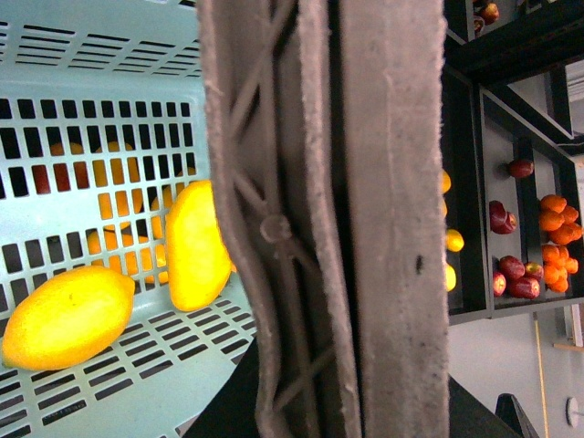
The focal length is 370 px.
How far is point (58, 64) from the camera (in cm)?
24.5
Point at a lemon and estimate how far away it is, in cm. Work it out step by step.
Pixel: (69, 314)
Edges: (45, 283), (91, 357)
Span in the image = sqrt((91 - 45)^2 + (357 - 283)^2) = 87 px
Real span: about 6.3 cm
Distance = focal length * real span / span in the image = 370 * 6.3 / 87 = 26.8 cm
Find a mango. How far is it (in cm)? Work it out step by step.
Pixel: (197, 245)
Edges: (184, 189), (207, 305)
Span in the image = sqrt((207 - 184)^2 + (305 - 189)^2) = 118 px
Real span: about 10.4 cm
Distance = focal length * real span / span in the image = 370 * 10.4 / 118 = 32.6 cm
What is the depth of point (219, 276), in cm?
32.2
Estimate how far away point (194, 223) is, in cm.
30.4
